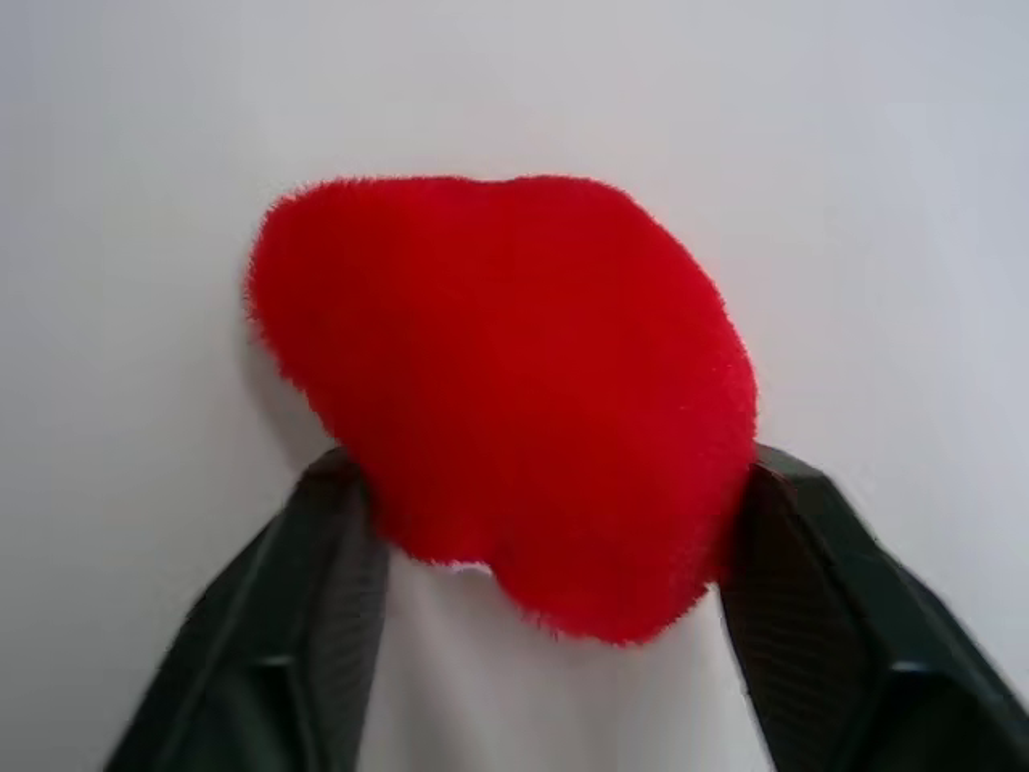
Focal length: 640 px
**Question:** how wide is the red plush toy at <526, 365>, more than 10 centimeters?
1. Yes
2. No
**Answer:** 2.

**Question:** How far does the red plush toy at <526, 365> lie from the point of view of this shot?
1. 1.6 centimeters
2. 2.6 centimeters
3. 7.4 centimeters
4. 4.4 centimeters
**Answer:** 3.

